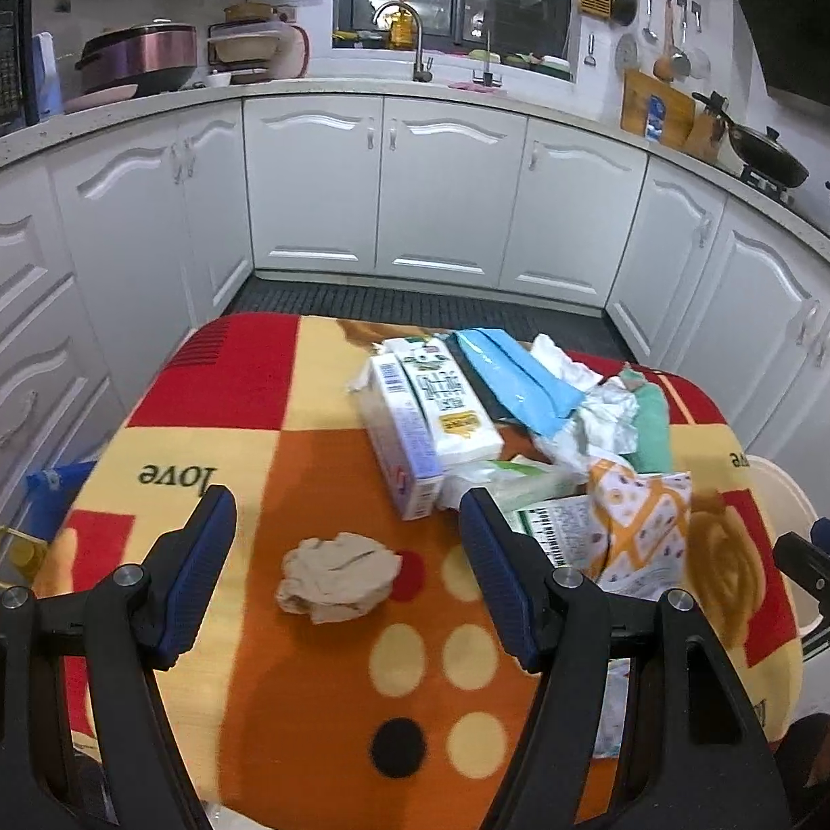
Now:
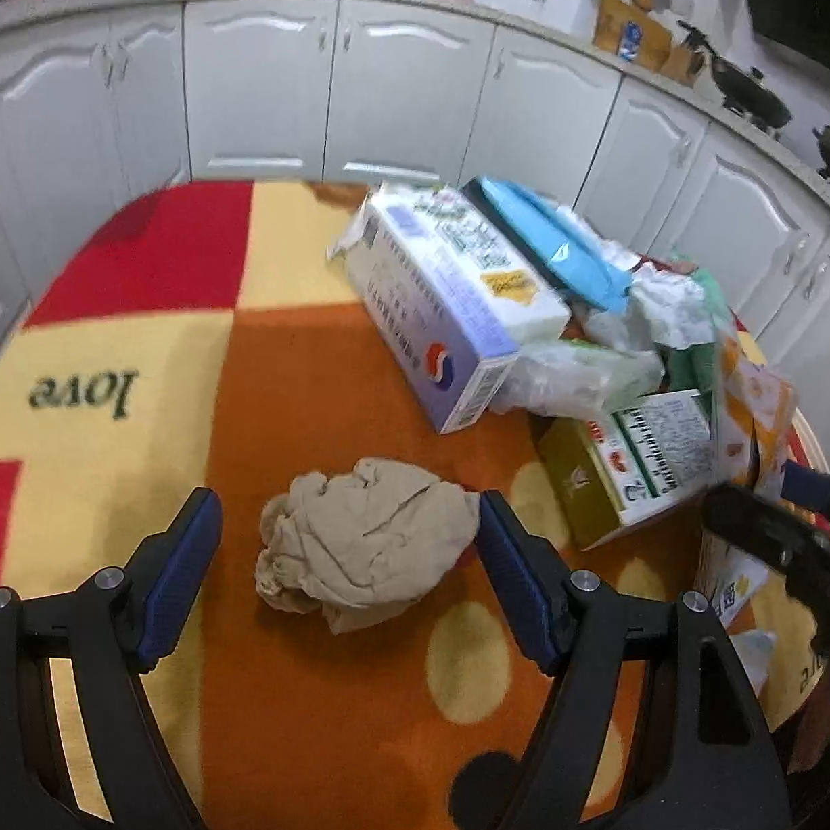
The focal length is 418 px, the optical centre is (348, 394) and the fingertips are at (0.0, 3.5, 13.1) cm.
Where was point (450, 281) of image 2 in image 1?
[410, 425]
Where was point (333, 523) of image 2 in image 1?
[316, 562]
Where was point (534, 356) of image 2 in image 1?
[460, 475]
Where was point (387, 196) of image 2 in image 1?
[384, 355]
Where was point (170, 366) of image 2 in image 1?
[235, 466]
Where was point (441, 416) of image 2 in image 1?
[402, 510]
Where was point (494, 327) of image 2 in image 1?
[431, 458]
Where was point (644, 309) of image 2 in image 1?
[586, 426]
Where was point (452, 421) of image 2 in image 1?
[409, 513]
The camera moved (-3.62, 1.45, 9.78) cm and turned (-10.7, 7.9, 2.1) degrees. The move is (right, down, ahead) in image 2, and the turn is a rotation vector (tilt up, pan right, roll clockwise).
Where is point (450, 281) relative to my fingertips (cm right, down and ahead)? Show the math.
In image 1: (410, 425)
Lens distortion: small
With the camera's turn undone = (410, 425) rotated by (10.7, -7.9, -2.1) degrees = (352, 345)
Disparity in x = 352 - 450 = -98 px
Pixels from centre = 352 - 348 = 4 px
Depth = (focal length * move right - pixels from centre * move ahead) / disparity = (418 * (-3.62) - 4 * 9.78) / (-98) = (-1513.16 - 39.12) / (-98) = -1552.28 / (-98) = 15.8 cm
Right of the camera ~ 4.1 cm
Down from the camera ~ -4.5 cm
From the fingertips = (right, down, depth) - fingertips = (4.1, -4.5, 15.8) - (0.0, 3.5, 13.1) = (4.1, -8.0, 2.7) cm
Between the fingers? no
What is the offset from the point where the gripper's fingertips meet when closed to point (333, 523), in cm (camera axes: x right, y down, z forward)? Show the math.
In image 1: (316, 562)
Lens distortion: small
With the camera's turn undone = (316, 562) rotated by (10.7, -7.9, -2.1) degrees = (265, 481)
Disparity in x = 265 - 333 = -68 px
Pixels from centre = 265 - 348 = -83 px
Depth = (focal length * move right - pixels from centre * move ahead) / disparity = (418 * (-3.62) - (-83) * 9.78) / (-68) = (-1513.16 - (-811.74)) / (-68) = -701.42 / (-68) = 10.3 cm
Right of the camera = (x - centre x) * depth / focal length = (333 - 348) * 10.3 / 418 = -0.4 cm
Down from the camera = (y - centre y) * depth / focal length = (523 - 394) * 10.3 / 418 = 3.2 cm
From the fingertips = (right, down, depth) - fingertips = (-0.4, 3.2, 10.3) - (0.0, 3.5, 13.1) = (-0.4, -0.3, -2.8) cm
Between the fingers? maybe
